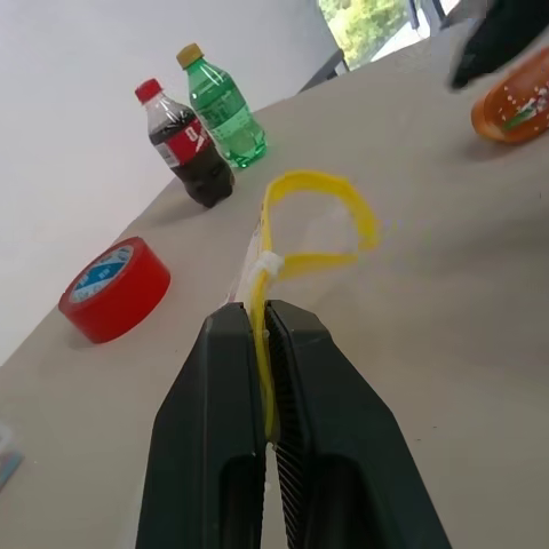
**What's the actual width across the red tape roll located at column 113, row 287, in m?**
0.108 metres

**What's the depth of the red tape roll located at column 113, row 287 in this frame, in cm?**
42.7 centimetres

